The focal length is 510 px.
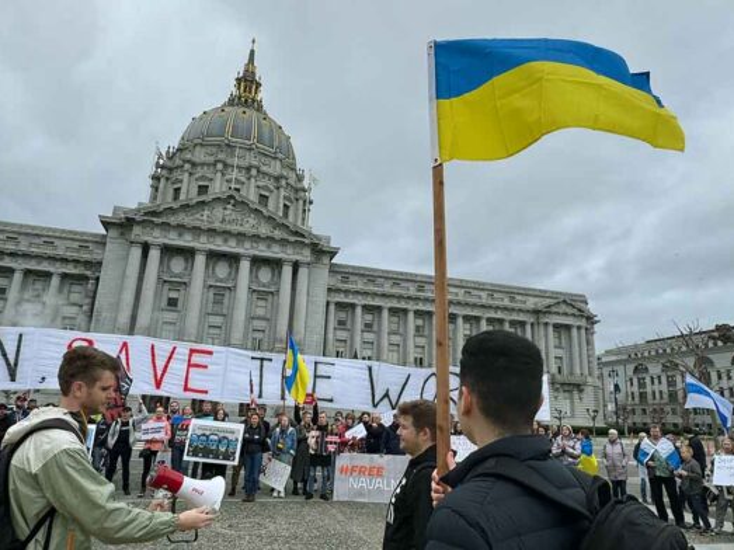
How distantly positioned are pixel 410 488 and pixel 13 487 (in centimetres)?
224

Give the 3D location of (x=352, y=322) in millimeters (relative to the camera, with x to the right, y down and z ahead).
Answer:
(-1813, 6278, 67943)

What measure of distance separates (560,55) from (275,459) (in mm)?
12517

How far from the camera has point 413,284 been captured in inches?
2824

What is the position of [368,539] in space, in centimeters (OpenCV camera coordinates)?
(3, 461, 886)

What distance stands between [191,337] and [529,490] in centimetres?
5490

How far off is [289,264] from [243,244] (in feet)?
18.1

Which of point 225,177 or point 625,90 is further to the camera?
point 225,177

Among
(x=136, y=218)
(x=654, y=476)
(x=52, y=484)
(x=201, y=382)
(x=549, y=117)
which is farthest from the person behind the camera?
(x=136, y=218)

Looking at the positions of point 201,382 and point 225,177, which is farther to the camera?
point 225,177

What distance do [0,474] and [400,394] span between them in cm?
1487

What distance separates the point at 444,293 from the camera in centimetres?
337

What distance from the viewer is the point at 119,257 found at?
2156 inches

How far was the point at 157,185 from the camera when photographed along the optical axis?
8116 centimetres

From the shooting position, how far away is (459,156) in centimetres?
421

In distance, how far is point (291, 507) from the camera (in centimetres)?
1185

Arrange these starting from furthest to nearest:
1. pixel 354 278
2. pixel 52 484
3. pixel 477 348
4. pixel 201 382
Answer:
pixel 354 278 → pixel 201 382 → pixel 52 484 → pixel 477 348

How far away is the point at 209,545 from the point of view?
8.02m

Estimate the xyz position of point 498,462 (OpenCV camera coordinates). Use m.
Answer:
(0.44, 0.62, 1.66)

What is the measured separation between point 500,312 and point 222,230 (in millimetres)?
41394

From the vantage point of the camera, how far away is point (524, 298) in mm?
77447

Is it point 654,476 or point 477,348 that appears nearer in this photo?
point 477,348

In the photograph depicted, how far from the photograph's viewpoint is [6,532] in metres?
2.49
